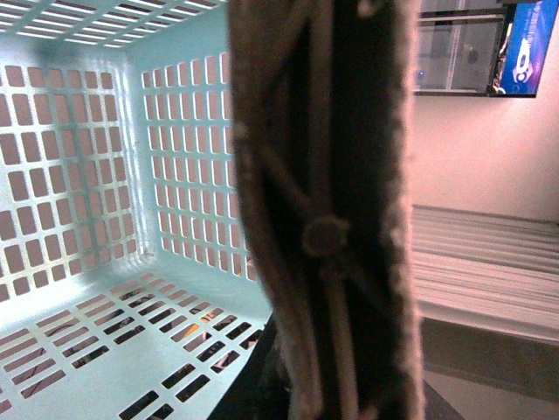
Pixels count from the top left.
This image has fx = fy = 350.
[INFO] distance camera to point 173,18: 241 mm
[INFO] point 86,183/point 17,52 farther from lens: point 86,183
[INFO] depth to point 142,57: 287 mm
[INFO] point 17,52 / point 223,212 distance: 183 mm
